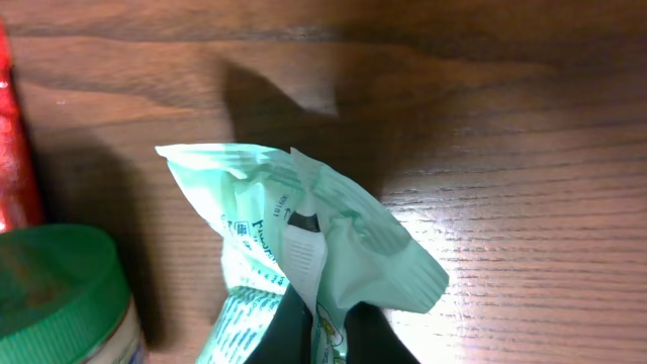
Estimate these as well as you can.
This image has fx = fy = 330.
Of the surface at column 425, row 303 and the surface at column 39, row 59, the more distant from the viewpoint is the surface at column 39, row 59.
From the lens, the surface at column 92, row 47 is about 108 mm away.
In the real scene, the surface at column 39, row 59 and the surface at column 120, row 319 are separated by 99 mm, point to point.
